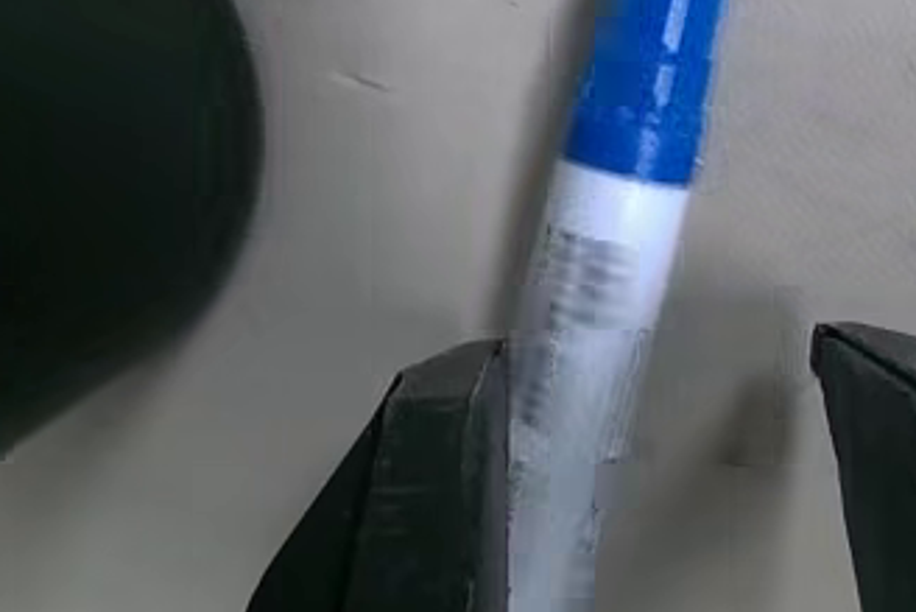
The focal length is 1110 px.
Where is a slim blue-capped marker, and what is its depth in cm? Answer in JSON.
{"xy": [615, 210], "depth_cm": 10.7}
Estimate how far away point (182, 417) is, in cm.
12.9
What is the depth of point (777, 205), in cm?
11.3
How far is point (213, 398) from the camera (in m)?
0.13
